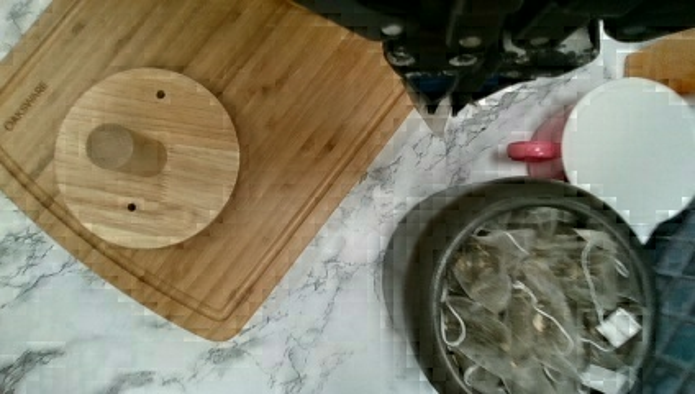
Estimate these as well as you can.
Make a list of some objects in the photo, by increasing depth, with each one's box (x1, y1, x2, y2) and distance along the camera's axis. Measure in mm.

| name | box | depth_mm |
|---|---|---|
| tea bag | [447, 297, 511, 378] | 294 |
| tea bag | [538, 351, 585, 381] | 295 |
| tea bag | [472, 228, 536, 259] | 295 |
| tea bag | [513, 281, 577, 355] | 296 |
| tea bag | [523, 259, 575, 330] | 297 |
| tea bag | [580, 327, 625, 371] | 299 |
| tea bag | [451, 246, 511, 314] | 299 |
| tea bag | [575, 230, 625, 322] | 303 |
| tea bag | [525, 207, 577, 240] | 304 |
| dark metal pot | [382, 177, 656, 394] | 314 |
| round wooden lid | [54, 69, 239, 248] | 357 |
| white round lid | [562, 79, 695, 241] | 372 |
| red mug | [506, 107, 574, 181] | 379 |
| wooden cutting board | [0, 0, 411, 340] | 428 |
| wooden cutting board | [625, 30, 695, 95] | 433 |

